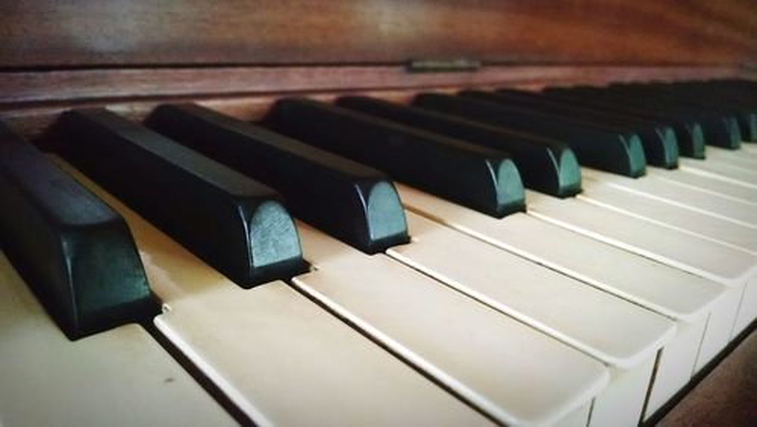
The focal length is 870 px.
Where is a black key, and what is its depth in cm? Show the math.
Location: (295, 174)
Opposite edges: (159, 108), (404, 229)
Size in the image = sqrt((404 - 159)^2 + (229 - 108)^2) = 273 px
Real size ≈ 6.5 cm
Distance from the camera = focal length * real size / size in the image = 870 * 6.5 / 273 = 20.7 cm
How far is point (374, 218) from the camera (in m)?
0.192
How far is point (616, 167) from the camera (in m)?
0.273
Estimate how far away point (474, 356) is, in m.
0.154
